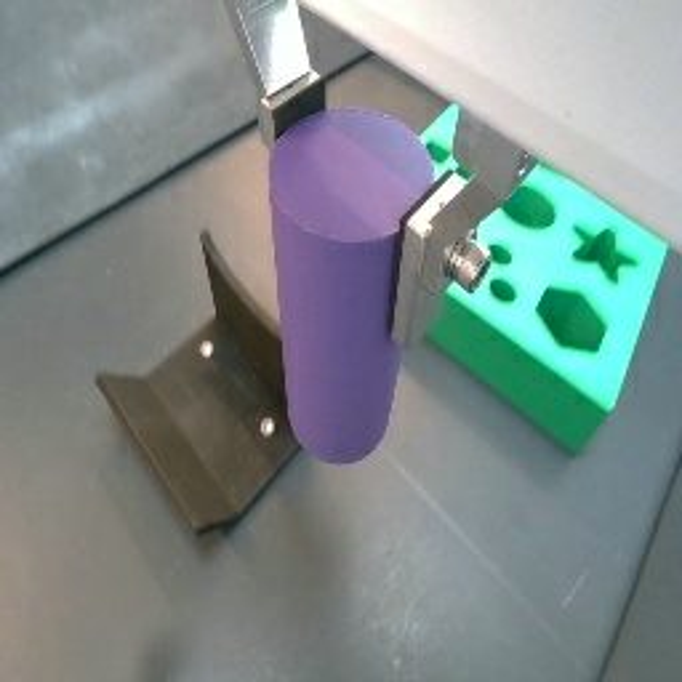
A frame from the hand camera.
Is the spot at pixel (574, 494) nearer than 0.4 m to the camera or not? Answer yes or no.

Yes.

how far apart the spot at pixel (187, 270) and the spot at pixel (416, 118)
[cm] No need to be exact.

It comes to 33 cm.

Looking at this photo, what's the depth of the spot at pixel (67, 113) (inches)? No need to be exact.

16 in, roughly.

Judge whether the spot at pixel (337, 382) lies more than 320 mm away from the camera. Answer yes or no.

No.

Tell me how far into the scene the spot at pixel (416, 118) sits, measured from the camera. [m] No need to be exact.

0.53 m.

